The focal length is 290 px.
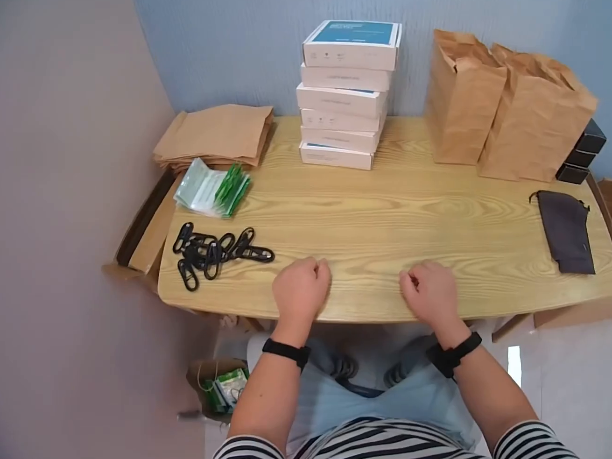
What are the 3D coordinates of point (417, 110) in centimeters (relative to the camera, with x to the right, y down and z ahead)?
(33.3, -36.9, 78.0)

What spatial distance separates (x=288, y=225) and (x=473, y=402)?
19.66 inches

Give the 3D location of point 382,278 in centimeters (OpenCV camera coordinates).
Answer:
(14.4, 9.4, 52.8)

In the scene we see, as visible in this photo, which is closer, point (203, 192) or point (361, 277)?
point (361, 277)

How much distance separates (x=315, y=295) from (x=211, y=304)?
22.2 cm

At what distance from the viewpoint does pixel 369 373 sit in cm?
107.4

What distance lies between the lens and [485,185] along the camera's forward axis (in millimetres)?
607

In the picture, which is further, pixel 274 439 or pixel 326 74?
pixel 326 74

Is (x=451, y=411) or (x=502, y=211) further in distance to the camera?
(x=502, y=211)

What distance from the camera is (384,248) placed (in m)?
0.56

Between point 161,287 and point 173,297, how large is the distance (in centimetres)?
4.5

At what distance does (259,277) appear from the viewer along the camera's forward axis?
56.7 cm

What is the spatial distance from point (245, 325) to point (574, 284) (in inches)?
50.62

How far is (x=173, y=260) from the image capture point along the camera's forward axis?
2.004ft

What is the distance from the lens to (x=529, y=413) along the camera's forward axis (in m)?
0.28

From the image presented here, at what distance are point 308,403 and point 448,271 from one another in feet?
1.35

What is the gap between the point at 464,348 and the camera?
0.38 metres

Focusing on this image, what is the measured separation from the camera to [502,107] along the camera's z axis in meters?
0.47

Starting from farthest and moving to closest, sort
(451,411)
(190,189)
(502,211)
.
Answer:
(190,189) → (502,211) → (451,411)

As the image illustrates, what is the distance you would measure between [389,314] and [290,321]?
0.18 metres

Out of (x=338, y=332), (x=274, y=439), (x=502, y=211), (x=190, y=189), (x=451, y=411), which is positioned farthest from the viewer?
(x=338, y=332)

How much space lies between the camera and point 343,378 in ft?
3.32

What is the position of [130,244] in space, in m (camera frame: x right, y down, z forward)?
(-0.462, 0.041, 0.647)
